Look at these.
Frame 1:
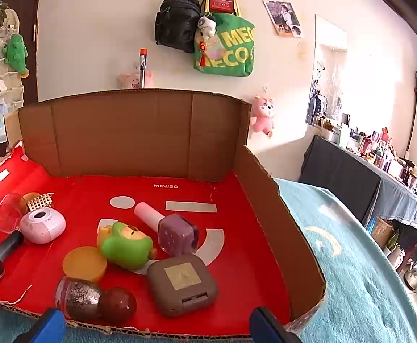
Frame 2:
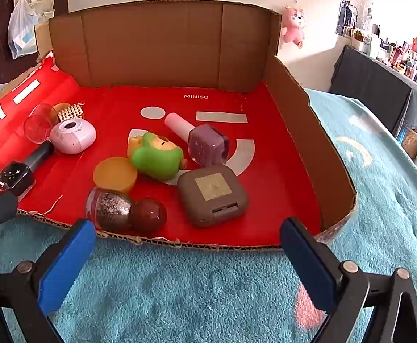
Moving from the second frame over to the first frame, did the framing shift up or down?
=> Up
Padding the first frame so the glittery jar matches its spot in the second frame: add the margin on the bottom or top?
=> Bottom
